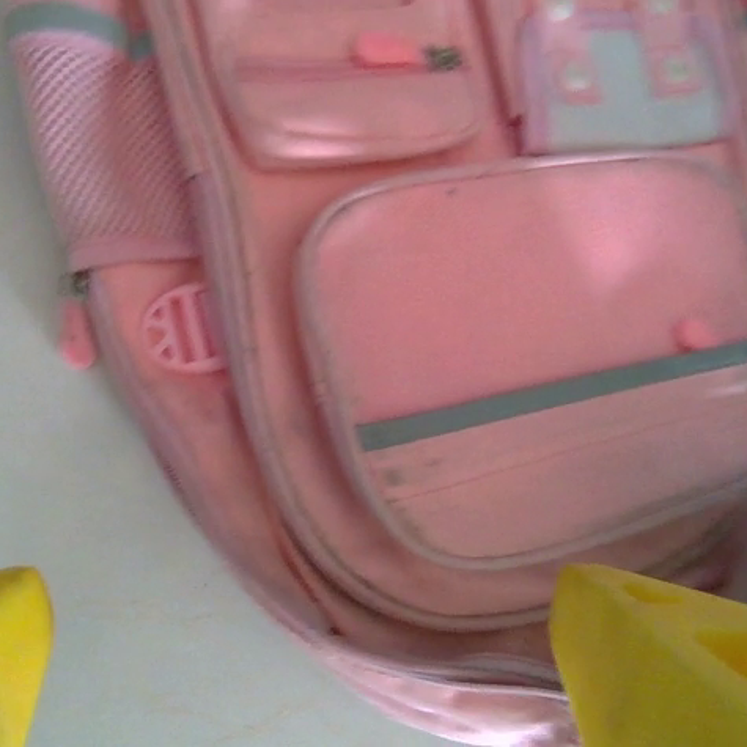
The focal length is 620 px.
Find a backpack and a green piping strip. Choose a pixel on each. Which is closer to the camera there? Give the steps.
Backpack: pixel (423, 290), depth ≈ 21.9 cm
Green piping strip: pixel (40, 16), depth ≈ 19.9 cm
Compare the depths: 19.9 < 21.9
Answer: green piping strip
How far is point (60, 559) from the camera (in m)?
0.234
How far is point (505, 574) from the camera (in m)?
0.214
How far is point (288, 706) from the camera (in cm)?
25.3
